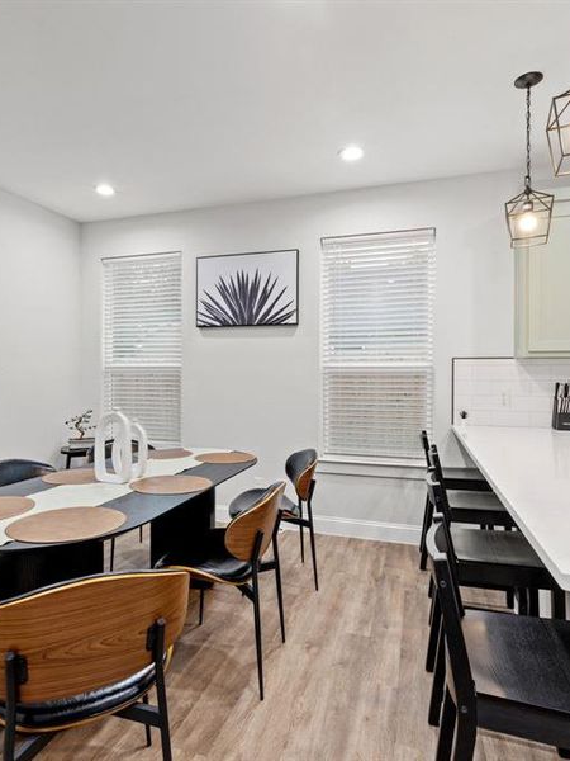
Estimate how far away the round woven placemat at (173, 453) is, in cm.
304.3
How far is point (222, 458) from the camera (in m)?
2.92
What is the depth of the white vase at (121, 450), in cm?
231.6
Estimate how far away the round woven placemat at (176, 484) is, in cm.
224.8
